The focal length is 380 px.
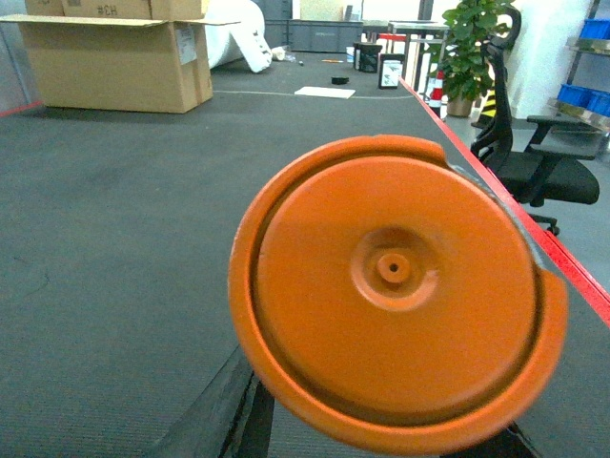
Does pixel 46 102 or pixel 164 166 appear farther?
pixel 46 102

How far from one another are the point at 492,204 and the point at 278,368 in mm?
46

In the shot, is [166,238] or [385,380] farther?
[166,238]

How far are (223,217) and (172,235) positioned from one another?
0.087 m

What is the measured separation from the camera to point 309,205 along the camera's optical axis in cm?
6.5

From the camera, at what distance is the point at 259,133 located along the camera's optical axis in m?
1.014

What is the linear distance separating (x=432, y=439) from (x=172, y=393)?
323mm

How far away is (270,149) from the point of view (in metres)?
0.909

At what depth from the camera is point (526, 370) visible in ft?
0.211

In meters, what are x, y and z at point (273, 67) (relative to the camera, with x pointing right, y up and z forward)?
(-0.207, 0.928, 2.056)

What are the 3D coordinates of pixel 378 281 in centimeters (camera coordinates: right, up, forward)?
(1.2, -0.7, 6.6)

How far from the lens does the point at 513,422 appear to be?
6.3cm

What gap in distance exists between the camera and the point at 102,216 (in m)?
0.609

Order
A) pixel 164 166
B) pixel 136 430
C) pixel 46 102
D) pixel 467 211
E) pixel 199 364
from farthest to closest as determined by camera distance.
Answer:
pixel 46 102
pixel 164 166
pixel 199 364
pixel 136 430
pixel 467 211

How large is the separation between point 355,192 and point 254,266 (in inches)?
0.85

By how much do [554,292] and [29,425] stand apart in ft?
1.283

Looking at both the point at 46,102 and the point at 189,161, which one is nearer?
the point at 189,161

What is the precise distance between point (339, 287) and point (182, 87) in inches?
47.99

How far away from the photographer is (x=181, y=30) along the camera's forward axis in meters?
1.095

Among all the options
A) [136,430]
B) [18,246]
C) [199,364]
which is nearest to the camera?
[136,430]

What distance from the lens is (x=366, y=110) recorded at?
1265 mm

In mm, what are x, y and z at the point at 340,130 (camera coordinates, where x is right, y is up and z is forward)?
(81, 302, 1061)

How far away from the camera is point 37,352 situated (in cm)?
37.0
